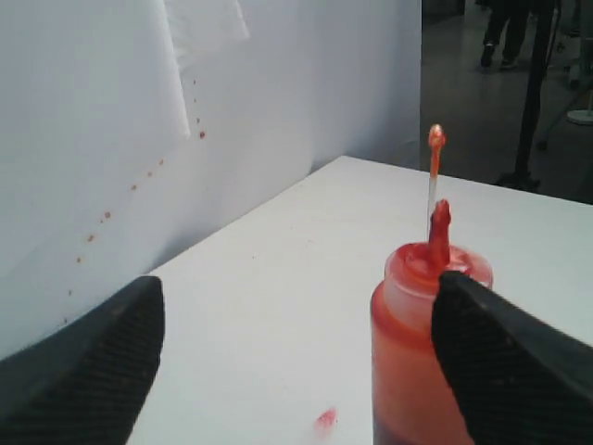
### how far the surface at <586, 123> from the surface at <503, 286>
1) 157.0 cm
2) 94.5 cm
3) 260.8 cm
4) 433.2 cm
3) 260.8 cm

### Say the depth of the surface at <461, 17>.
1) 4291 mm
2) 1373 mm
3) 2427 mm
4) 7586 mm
1) 4291 mm

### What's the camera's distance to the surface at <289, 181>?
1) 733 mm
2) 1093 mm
1) 733 mm

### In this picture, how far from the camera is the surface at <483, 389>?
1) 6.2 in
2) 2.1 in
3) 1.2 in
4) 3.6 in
4) 3.6 in

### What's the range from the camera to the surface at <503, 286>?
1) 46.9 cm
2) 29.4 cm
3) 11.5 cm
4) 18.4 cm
1) 46.9 cm

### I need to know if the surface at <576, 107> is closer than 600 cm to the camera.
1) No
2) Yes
2) Yes

